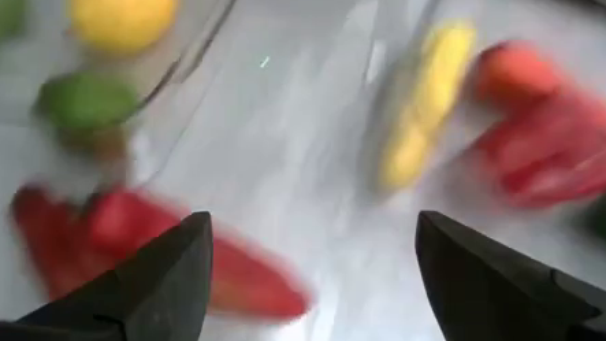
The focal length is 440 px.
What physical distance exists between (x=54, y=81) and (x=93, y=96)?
24mm

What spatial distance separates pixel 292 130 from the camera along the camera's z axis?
29.6 cm

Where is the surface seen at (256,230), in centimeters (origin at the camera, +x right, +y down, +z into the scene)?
(-2.8, 3.6, 26.4)

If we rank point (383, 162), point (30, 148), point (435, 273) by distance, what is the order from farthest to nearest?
point (383, 162), point (30, 148), point (435, 273)

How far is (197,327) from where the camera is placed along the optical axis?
0.09 meters

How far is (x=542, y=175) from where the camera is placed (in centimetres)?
25.2

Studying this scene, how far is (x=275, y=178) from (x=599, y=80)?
29.5 cm

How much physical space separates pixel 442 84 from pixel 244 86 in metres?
0.13

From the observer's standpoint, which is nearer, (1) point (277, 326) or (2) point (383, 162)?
(1) point (277, 326)

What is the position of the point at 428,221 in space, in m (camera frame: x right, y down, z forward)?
(0.028, 0.011, 0.103)

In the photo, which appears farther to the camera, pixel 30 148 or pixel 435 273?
pixel 30 148

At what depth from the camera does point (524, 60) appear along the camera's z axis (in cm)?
30.2

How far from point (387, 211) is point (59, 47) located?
0.785ft

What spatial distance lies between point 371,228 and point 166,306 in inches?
8.70

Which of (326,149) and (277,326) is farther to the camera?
(326,149)

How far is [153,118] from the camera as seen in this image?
27.4 cm

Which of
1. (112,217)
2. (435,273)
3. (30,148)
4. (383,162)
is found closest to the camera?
(435,273)

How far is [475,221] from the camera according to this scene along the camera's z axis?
0.30 m

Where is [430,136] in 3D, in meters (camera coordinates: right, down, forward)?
(0.078, -0.021, 0.280)

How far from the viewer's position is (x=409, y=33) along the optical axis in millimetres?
353

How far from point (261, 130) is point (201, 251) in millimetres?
203

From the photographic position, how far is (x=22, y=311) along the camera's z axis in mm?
216

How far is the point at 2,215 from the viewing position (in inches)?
9.07
